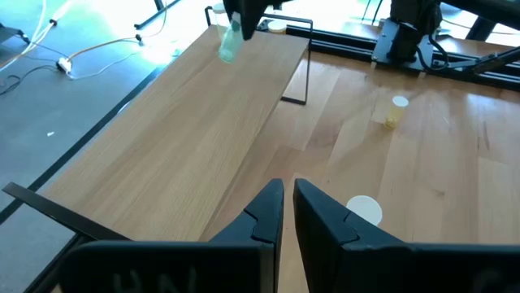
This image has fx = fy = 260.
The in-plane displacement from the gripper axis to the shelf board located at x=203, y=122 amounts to 88 mm to the left and 30 mm down.
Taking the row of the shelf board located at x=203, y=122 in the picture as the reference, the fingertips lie below it.
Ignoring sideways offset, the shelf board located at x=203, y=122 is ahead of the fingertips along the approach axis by 239 mm.
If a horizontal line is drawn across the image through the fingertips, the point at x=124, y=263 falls below it.
